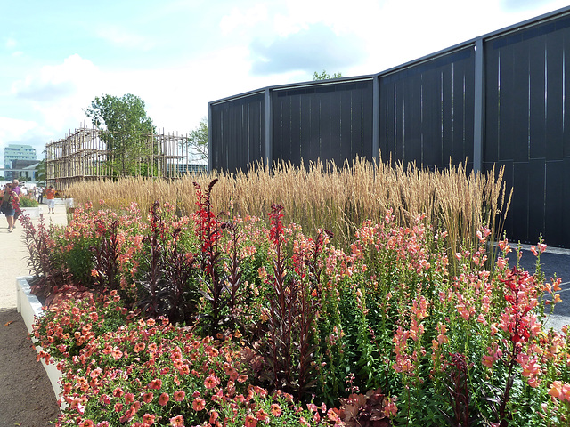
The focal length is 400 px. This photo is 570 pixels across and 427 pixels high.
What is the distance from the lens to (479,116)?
7148 mm

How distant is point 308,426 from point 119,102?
27.7 m

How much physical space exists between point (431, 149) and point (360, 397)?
7.40 meters

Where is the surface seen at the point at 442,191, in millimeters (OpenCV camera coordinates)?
(1277, -177, 3285)

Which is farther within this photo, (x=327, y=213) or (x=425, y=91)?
(x=425, y=91)

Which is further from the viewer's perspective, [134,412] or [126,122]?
[126,122]

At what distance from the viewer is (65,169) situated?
2239 centimetres

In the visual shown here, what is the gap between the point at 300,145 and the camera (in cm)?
1040

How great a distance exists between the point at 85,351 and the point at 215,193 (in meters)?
3.85

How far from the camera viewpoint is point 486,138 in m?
7.18

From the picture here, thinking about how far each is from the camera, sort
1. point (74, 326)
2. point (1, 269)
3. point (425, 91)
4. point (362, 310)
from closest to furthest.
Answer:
1. point (362, 310)
2. point (74, 326)
3. point (1, 269)
4. point (425, 91)

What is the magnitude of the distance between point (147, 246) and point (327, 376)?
2.14 m

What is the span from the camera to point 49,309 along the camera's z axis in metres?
2.84

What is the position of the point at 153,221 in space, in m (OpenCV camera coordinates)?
(-0.89, 0.05, 2.73)

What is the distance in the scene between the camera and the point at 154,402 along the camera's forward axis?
1519mm

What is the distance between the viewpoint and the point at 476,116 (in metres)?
7.20

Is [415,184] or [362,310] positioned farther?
[415,184]

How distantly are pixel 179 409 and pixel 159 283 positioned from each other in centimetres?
135

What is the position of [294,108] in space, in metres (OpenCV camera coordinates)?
(0.24, -2.72, 10.42)

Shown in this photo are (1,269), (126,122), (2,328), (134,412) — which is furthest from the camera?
(126,122)

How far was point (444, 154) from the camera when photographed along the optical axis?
7.87m

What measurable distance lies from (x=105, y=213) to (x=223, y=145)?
23.4ft

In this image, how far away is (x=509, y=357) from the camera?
4.17ft
